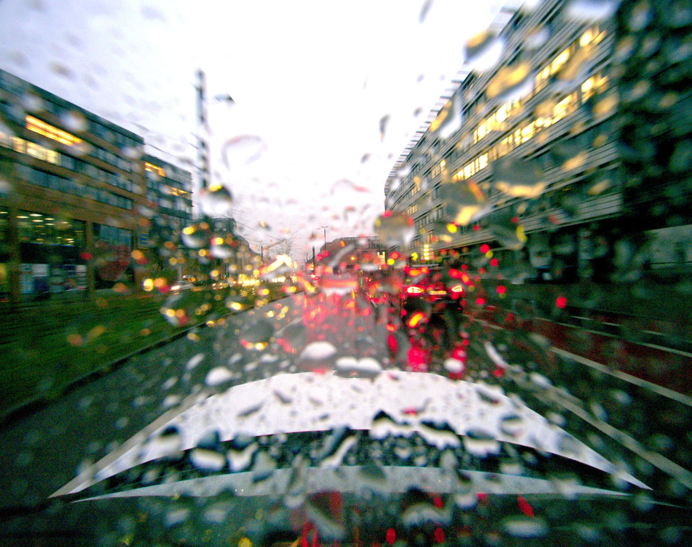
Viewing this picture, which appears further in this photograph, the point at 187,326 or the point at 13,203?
the point at 13,203

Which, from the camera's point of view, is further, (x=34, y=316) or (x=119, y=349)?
(x=34, y=316)

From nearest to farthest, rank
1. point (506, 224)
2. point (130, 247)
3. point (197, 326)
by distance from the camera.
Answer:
1. point (197, 326)
2. point (506, 224)
3. point (130, 247)

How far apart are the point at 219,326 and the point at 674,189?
80.1 ft

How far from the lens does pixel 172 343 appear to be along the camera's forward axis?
20.5 feet

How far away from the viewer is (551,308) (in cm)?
1986

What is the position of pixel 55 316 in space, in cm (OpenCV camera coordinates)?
(-1572, 232, 1380)

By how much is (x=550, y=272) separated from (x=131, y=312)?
92.6 feet

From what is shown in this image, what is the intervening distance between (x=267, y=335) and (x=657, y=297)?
591 inches

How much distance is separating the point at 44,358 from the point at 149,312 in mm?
9851

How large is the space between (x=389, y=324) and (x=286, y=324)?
3125mm

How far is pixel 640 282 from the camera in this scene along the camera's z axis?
16.7 m

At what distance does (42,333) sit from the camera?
893 centimetres

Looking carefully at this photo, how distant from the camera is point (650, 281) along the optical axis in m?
16.7

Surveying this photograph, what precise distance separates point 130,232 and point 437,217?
50.0 m

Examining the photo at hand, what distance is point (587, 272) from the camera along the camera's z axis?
60.6 feet

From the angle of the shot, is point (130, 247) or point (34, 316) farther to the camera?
point (130, 247)

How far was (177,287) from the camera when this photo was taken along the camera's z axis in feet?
101

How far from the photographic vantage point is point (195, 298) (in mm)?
22186

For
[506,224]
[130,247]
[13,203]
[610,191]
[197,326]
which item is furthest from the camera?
[130,247]

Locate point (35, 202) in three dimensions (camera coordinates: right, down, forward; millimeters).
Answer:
(-37590, -8150, 30822)

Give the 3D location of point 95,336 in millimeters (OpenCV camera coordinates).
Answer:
(-6966, 1730, 7075)

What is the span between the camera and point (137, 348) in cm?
537
